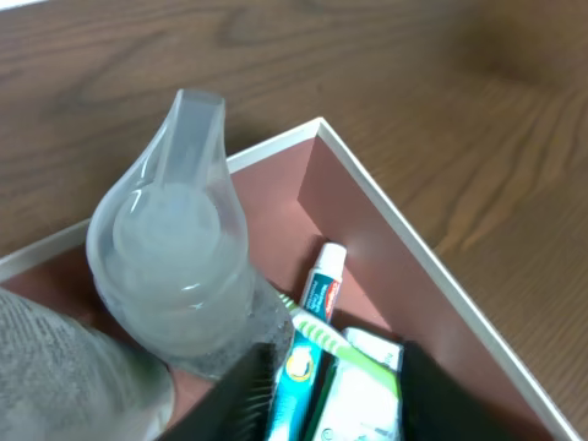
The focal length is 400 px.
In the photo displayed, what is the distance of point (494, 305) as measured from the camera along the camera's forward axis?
0.274m

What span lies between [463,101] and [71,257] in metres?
0.333

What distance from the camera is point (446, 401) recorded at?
68 mm

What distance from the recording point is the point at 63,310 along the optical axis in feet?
0.750

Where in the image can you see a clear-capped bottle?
(165, 259)

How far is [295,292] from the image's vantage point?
0.848 ft

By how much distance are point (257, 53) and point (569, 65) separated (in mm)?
331

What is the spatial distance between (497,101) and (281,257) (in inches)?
10.35

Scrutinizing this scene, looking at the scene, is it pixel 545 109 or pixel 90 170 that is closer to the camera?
pixel 90 170

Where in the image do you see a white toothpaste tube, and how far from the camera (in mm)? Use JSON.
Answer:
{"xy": [321, 288], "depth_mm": 239}

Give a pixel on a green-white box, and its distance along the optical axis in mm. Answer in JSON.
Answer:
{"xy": [366, 392], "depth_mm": 207}

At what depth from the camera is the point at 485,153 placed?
332mm

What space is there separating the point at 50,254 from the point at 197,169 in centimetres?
10.4

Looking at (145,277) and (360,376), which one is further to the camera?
(360,376)

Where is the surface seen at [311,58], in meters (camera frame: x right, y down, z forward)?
(0.016, -0.143, 0.351)

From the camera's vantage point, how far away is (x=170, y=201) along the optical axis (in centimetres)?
9.6

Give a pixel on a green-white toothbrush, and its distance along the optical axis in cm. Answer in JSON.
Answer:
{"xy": [330, 333], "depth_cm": 21.7}

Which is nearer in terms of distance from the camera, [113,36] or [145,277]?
[145,277]

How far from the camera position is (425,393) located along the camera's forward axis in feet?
0.231

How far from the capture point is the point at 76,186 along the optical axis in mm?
272

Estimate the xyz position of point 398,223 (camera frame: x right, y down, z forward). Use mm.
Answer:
(50, 1, 187)
